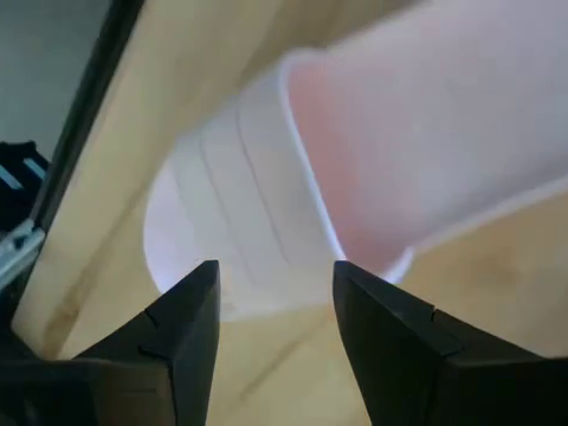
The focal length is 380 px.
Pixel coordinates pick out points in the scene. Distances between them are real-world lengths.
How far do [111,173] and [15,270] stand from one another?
0.117 meters

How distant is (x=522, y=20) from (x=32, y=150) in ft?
1.798

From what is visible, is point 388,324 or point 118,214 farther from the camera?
point 118,214

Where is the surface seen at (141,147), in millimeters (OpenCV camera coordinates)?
(-86, -40, 227)

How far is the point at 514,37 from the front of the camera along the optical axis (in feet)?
0.497

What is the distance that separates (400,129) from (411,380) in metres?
0.122

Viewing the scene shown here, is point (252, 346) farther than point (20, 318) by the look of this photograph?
No

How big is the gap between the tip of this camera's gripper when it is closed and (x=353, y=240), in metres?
0.084

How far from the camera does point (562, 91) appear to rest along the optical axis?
15.2 cm

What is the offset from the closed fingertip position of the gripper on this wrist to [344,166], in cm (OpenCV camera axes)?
(2.7, -4.0, 7.1)

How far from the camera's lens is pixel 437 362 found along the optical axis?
2.51 inches

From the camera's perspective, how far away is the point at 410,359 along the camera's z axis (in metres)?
0.071

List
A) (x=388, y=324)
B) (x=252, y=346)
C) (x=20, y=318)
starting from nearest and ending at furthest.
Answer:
(x=388, y=324)
(x=252, y=346)
(x=20, y=318)

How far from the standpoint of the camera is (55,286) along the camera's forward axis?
11.09 inches

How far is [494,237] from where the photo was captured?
176 mm

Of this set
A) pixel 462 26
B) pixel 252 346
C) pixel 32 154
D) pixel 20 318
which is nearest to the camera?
pixel 462 26

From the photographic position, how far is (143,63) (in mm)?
213

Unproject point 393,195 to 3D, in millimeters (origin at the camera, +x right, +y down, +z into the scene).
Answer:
(49, -8, 179)

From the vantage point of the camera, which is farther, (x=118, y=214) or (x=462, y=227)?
(x=118, y=214)

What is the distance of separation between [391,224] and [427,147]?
3.7cm

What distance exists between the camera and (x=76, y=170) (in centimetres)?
24.8

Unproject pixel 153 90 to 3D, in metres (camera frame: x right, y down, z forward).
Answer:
(-0.075, -0.070, 0.215)

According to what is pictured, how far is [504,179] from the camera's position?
0.164 meters

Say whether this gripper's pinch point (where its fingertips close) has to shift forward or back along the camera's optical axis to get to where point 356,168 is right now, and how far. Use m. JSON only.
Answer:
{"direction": "forward", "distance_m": 0.070}

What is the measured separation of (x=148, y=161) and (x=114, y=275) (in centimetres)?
8.8

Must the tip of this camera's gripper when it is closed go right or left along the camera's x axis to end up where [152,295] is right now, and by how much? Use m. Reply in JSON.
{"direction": "left", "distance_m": 0.089}

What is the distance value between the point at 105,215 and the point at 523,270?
23.6cm
